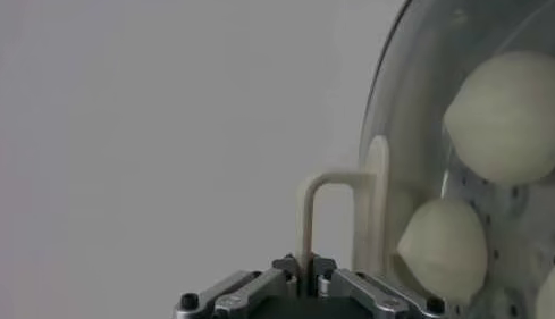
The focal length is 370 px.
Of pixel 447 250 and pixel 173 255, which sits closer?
pixel 447 250

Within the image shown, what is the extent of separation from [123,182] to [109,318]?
187 mm

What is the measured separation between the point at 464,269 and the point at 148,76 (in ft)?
1.459

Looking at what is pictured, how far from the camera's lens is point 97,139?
51.3 centimetres

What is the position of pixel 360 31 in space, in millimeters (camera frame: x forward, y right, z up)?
(517, 115, 177)

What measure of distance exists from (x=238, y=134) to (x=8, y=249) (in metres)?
0.350

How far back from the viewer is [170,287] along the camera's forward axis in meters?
0.507

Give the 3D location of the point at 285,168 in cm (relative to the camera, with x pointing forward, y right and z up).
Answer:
(51.0, 1.1, -1.3)

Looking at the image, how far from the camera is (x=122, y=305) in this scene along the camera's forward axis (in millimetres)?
507

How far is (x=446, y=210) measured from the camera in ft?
0.906

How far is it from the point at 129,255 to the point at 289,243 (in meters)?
0.219

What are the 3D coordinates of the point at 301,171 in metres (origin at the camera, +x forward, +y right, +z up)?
(0.510, 0.033, -0.017)

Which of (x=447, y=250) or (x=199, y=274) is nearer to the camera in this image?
(x=447, y=250)

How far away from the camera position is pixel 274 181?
510mm

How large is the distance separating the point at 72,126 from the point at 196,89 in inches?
6.97

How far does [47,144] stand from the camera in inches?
20.18

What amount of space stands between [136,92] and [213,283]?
0.917 ft

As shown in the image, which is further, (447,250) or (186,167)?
(186,167)

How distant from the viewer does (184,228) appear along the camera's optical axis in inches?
20.03

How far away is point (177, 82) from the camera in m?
0.515

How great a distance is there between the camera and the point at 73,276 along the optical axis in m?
0.509
